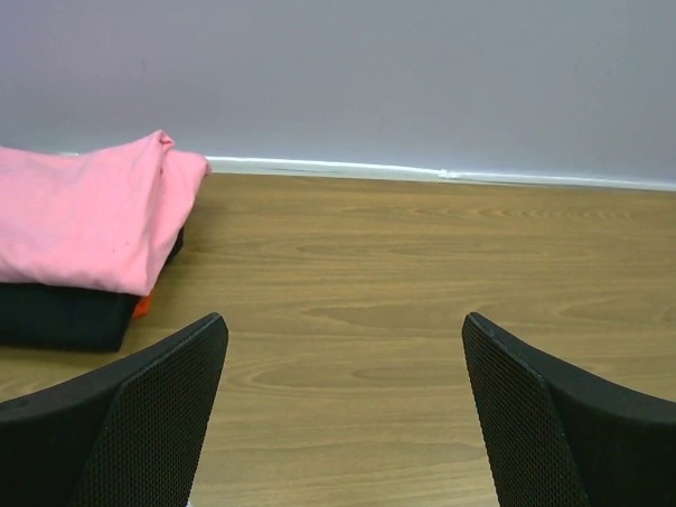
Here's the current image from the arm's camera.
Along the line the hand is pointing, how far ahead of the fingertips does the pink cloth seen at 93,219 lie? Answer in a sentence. The fingertips would draw level with the pink cloth seen at 93,219 after a forward move of 0.222 meters.
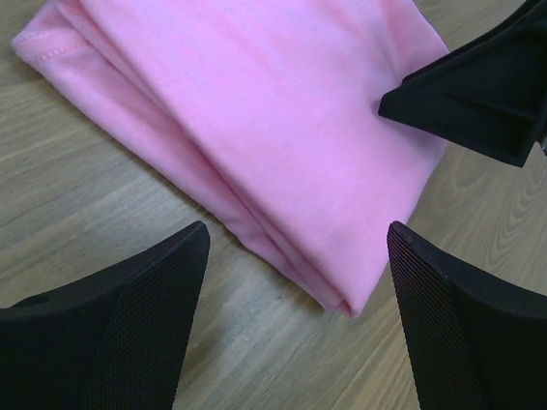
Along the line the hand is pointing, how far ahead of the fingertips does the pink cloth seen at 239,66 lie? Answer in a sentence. The fingertips would draw level with the pink cloth seen at 239,66 after a forward move of 0.078 meters.
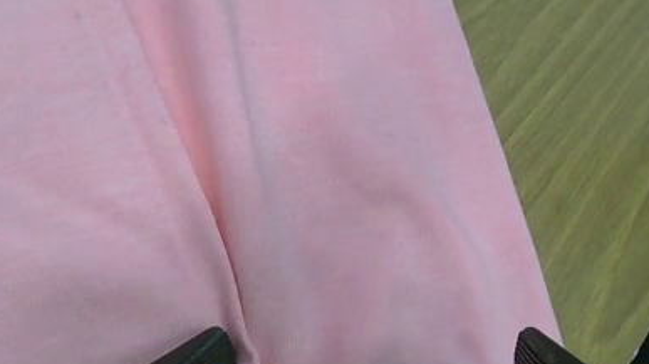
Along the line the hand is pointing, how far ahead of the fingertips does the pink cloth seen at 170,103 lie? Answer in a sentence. The fingertips would draw level with the pink cloth seen at 170,103 after a forward move of 0.049 meters.
